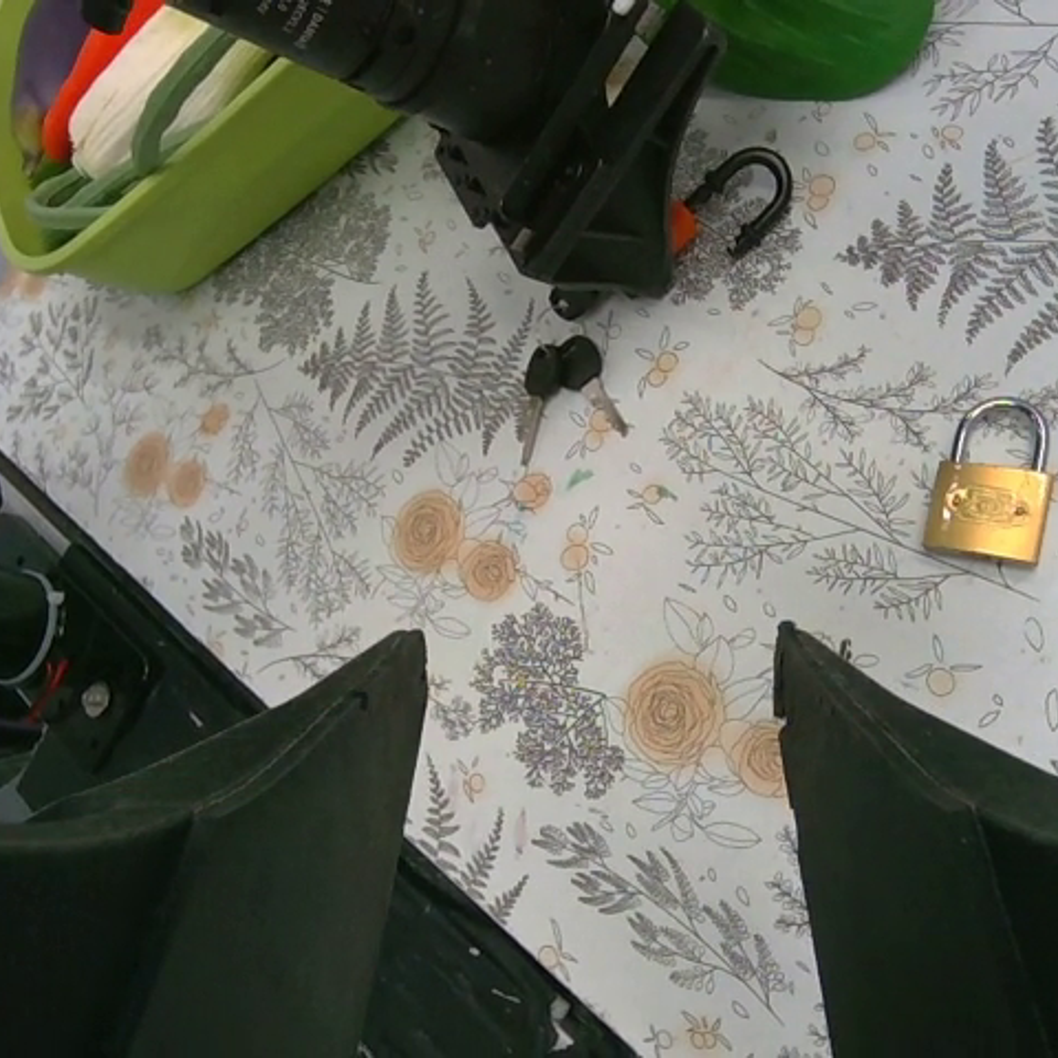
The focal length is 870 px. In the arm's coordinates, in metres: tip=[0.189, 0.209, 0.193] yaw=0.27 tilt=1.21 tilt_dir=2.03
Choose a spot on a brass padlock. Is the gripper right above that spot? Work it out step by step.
Brass padlock: pixel (986, 508)
Where the gripper would land: (828, 729)
Offset right in the image ≈ 0.060 m
Offset up in the image ≈ 0.070 m
Image right, in the arm's axes = (cos(yaw), sin(yaw)) = (cos(0.27), sin(0.27)) = (0.964, 0.267)
Image up, in the arm's axes = (-sin(yaw), cos(yaw)) = (-0.267, 0.964)
Move = offset right × image right + offset up × image up = 0.060 × (0.964, 0.267) + 0.070 × (-0.267, 0.964) = (0.039, 0.083) m
Goal = tip + move = (0.189, 0.209) + (0.039, 0.083) = (0.228, 0.292) m
Length of the move = √(0.039² + 0.083²) = 0.092 m
Lined up (within 0.02 m)? 0.092 ≥ 0.02, so no
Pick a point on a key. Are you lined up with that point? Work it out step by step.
Key: pixel (578, 353)
Where the gripper would land: (828, 729)
Offset right in the image ≈ -0.096 m
Offset up in the image ≈ 0.166 m
Image right, in the arm's axes = (cos(yaw), sin(yaw)) = (cos(0.27), sin(0.27)) = (0.964, 0.267)
Image up, in the arm's axes = (-sin(yaw), cos(yaw)) = (-0.267, 0.964)
Move = offset right × image right + offset up × image up = -0.096 × (0.964, 0.267) + 0.166 × (-0.267, 0.964) = (-0.137, 0.134) m
Goal = tip + move = (0.189, 0.209) + (-0.137, 0.134) = (0.052, 0.343) m
Length of the move = √((-0.137)² + 0.134²) = 0.192 m
Lined up (within 0.02 m)? 0.192 ≥ 0.02, so no
